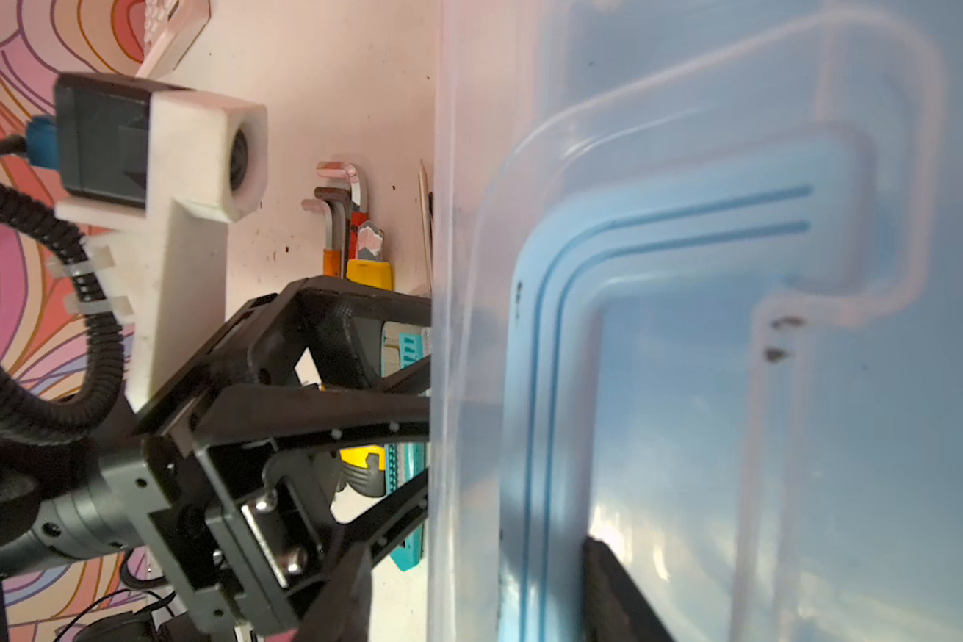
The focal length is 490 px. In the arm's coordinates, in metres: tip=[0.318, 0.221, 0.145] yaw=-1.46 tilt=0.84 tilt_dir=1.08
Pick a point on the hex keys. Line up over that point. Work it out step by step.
Hex keys: pixel (336, 216)
Going straight down, the gripper lands at: (486, 556)
Error right in the picture ~ -0.234 m
Error up in the picture ~ 0.090 m
Picture right, in the arm's axes = (cos(yaw), sin(yaw)) = (cos(-1.46), sin(-1.46)) = (0.111, -0.994)
Picture up, in the arm's axes = (-sin(yaw), cos(yaw)) = (0.994, 0.111)
Move = error right * picture right + error up * picture up = -0.234 * (0.111, -0.994) + 0.090 * (0.994, 0.111) = (0.063, 0.243) m
New position = tip + move = (0.318, 0.221) + (0.063, 0.243) = (0.381, 0.464) m
Distance to move = sqrt(0.063**2 + 0.243**2) = 0.251 m
Lined up already (within 0.02 m)? 0.251 >= 0.02, so no
